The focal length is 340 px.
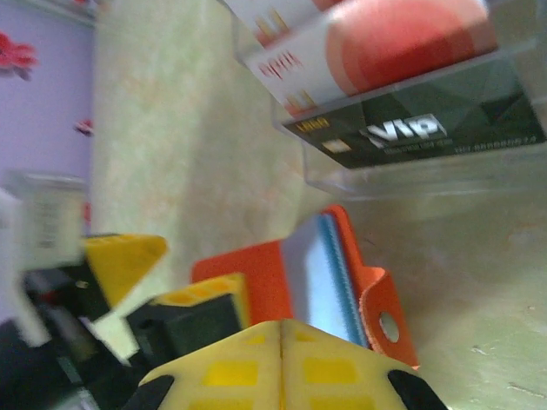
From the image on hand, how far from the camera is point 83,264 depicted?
0.757 ft

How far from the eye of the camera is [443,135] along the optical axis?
0.13 m

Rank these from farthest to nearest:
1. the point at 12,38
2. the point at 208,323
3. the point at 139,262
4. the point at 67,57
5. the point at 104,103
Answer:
the point at 67,57 → the point at 12,38 → the point at 104,103 → the point at 139,262 → the point at 208,323

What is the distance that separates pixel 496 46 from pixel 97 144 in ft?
1.99

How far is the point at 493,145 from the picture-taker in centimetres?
12.9

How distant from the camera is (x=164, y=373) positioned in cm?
6.5

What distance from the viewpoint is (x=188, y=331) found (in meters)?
0.15

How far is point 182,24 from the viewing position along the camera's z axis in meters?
0.36

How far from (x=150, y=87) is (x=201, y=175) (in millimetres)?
176

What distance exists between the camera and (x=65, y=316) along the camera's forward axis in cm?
16.4

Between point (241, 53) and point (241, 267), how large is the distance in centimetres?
17.3

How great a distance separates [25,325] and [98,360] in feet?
0.12

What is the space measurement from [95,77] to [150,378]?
68.7 centimetres

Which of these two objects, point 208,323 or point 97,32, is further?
point 97,32

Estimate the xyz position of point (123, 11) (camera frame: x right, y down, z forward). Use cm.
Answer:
(-22.9, -29.6, 51.3)

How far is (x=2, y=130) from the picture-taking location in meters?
0.60

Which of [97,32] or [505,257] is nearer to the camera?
[505,257]

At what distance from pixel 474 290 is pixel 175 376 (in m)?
0.12

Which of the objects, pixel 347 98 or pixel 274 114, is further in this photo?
pixel 274 114

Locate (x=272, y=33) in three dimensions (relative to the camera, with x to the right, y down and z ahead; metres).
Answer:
(0.000, -0.069, 0.136)

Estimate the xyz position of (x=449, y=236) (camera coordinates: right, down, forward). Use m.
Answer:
(0.076, 0.014, 0.145)

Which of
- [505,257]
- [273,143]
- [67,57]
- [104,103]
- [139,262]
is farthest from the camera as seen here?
[67,57]

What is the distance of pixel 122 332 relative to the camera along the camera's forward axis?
437mm
